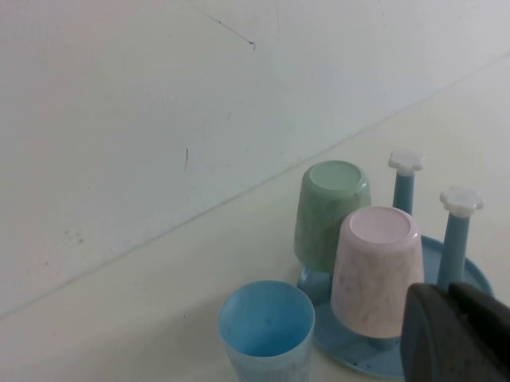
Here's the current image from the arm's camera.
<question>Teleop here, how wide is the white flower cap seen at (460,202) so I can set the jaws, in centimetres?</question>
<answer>3.0 cm</answer>
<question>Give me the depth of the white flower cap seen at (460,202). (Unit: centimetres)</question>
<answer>38.8 cm</answer>
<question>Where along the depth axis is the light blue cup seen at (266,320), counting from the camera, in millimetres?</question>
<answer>442 mm</answer>
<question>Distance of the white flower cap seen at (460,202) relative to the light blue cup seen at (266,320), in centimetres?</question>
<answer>19.6 cm</answer>
